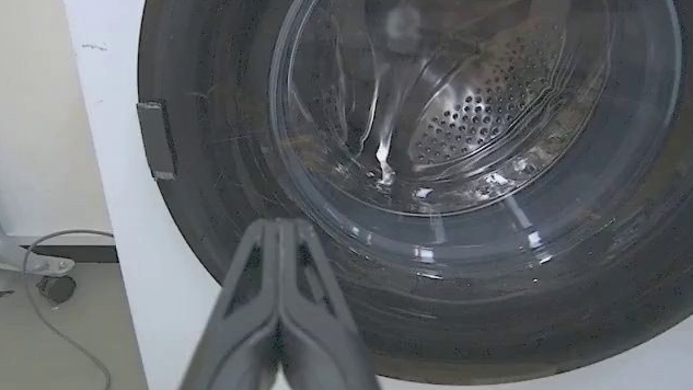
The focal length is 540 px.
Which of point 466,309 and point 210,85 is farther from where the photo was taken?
point 466,309

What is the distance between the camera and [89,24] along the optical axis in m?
0.394

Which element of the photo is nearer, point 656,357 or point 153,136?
point 153,136

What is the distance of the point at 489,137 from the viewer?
1.593 feet

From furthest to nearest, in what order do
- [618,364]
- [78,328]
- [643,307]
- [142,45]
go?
1. [78,328]
2. [618,364]
3. [643,307]
4. [142,45]

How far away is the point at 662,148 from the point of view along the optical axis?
1.426 ft

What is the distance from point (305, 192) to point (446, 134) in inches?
5.27

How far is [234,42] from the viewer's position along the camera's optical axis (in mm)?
393

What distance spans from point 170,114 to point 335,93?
5.50 inches

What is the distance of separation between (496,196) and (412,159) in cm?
8.5

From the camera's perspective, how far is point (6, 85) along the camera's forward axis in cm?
95.9

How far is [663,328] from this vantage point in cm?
45.7

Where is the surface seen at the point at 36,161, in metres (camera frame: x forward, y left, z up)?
(1.028, 0.631, 0.067)

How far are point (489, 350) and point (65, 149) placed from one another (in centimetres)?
90.2

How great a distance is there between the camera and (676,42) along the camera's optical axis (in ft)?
1.354

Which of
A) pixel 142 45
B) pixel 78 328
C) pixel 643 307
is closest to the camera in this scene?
pixel 142 45

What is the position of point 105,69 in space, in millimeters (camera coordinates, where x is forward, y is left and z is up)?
(408, 192, 99)

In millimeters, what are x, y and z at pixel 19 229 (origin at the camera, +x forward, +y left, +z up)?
(1088, 710, -76)

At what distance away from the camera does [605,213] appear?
469mm

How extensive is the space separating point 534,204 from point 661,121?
0.118 m

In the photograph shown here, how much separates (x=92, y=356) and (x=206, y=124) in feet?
2.136

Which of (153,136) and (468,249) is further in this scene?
(468,249)

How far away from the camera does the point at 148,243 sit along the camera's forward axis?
47.6 centimetres
